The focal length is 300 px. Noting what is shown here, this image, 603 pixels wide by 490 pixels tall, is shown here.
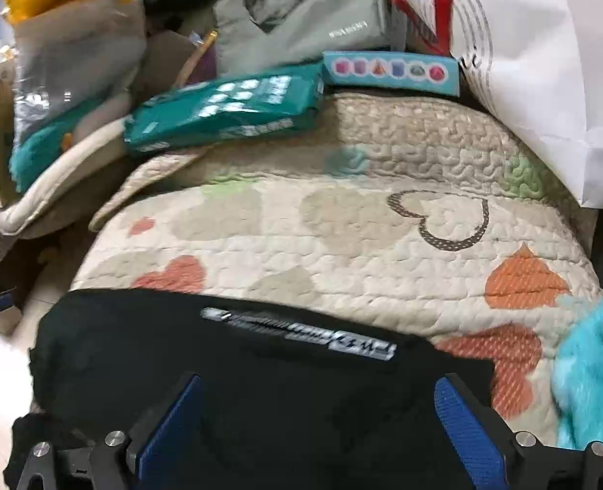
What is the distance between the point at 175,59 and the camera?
0.597 metres

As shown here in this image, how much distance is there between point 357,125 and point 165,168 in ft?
0.942

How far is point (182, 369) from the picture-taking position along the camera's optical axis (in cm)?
21.3

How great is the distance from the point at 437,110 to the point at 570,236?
250mm

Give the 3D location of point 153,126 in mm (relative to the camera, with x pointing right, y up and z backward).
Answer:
(-237, 197, -415)

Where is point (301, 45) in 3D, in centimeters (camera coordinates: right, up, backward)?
(-0.5, 37.2, -46.6)

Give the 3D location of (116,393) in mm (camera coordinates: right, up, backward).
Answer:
(-168, -123, -204)

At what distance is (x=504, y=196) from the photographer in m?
0.336

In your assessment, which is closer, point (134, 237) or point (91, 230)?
point (134, 237)

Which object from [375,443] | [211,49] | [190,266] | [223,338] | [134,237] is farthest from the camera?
[211,49]

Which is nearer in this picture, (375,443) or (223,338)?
(375,443)

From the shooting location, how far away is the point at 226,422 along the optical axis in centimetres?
18.3

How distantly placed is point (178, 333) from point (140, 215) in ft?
0.781

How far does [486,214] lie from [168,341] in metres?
0.348

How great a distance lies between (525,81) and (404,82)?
0.182m

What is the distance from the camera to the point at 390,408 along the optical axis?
6.81 inches

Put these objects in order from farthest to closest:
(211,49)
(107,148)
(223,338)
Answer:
(211,49) > (107,148) > (223,338)

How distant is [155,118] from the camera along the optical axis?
42.7 cm

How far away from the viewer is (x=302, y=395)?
19.0 centimetres

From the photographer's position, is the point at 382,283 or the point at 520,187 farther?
the point at 520,187

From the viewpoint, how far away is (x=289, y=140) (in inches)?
15.73

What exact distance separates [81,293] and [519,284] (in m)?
0.490

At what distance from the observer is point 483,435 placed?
6.2 centimetres
